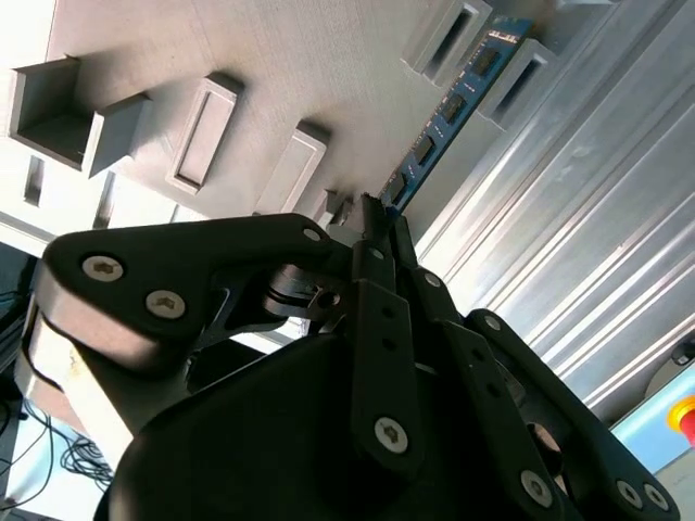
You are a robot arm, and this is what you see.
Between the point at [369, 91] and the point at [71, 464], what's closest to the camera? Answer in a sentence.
Of the point at [369, 91] and the point at [71, 464], nearest the camera position is the point at [369, 91].

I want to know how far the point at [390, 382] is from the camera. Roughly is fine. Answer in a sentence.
The depth at the point at [390, 382] is 8 cm.

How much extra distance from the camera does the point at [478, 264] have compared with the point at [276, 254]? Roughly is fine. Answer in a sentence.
The front-to-back separation from the point at [276, 254] back to the point at [478, 264] is 16 cm.

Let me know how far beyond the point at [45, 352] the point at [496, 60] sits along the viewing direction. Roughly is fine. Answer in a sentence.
Relative to the camera, the point at [496, 60] is deeper than the point at [45, 352] by 7 cm.

